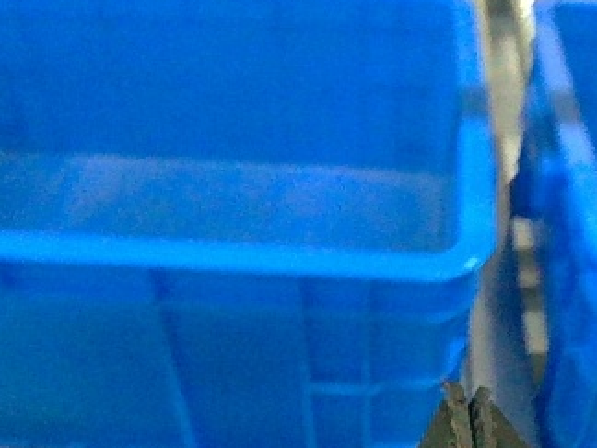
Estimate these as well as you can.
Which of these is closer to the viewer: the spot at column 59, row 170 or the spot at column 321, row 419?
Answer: the spot at column 321, row 419
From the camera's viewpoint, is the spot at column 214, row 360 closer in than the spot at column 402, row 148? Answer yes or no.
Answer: yes
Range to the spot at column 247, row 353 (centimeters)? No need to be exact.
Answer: 34 cm
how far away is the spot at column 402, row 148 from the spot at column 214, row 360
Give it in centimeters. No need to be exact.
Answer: 32 cm
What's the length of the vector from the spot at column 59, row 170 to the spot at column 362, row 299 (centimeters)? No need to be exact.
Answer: 42 cm
